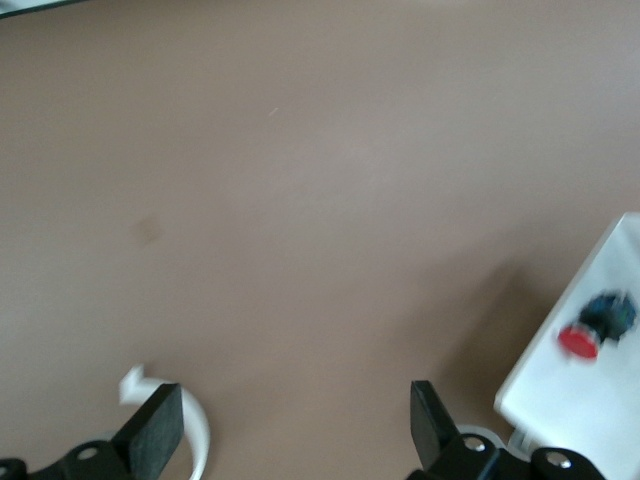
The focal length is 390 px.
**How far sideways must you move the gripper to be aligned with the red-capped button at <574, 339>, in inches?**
10.6 in to the right, approximately.

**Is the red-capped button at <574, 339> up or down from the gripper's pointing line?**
Move down.

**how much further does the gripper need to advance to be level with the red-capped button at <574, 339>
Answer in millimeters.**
229 mm from the fingertips.

